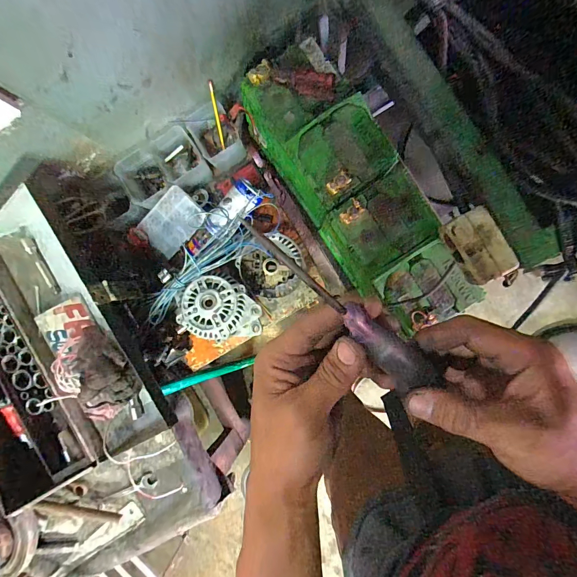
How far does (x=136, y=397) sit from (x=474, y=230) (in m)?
0.64

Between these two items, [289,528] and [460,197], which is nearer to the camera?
[289,528]

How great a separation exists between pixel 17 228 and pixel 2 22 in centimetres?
39.4

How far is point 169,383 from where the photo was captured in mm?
786

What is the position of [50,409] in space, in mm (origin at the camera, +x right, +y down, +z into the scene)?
(-453, 231, 646)

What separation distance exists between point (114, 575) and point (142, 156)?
1312mm

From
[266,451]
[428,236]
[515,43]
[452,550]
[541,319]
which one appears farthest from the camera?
[541,319]

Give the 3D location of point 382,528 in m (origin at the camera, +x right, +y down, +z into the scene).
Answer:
(0.112, 0.288, 0.406)

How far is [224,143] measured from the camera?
0.76m

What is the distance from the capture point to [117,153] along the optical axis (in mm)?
712

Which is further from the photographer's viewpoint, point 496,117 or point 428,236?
point 428,236

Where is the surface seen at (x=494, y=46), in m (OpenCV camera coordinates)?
(0.273, -0.320, 0.448)

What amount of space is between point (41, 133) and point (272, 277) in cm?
48.8

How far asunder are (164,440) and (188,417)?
71 mm

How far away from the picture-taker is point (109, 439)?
2.102 feet

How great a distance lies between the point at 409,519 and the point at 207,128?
0.78m

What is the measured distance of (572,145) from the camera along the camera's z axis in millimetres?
427

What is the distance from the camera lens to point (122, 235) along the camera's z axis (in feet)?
2.46

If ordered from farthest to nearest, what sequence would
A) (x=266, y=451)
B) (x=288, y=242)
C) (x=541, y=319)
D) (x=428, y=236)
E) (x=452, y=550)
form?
(x=541, y=319) → (x=288, y=242) → (x=428, y=236) → (x=452, y=550) → (x=266, y=451)

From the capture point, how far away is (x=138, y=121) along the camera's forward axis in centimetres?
67.3

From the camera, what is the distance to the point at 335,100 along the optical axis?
64.5 cm

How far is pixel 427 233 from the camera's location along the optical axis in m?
0.63

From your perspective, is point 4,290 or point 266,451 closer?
point 266,451
